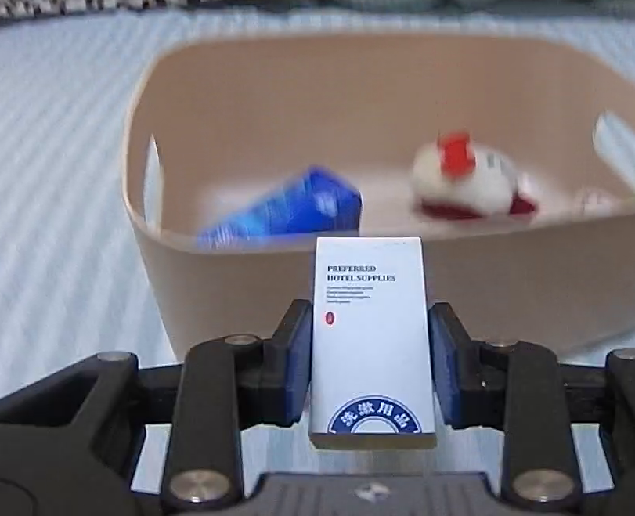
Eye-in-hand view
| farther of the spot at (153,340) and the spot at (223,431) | The spot at (153,340) |
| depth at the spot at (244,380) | 102 mm |
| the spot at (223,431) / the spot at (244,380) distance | 24 mm |
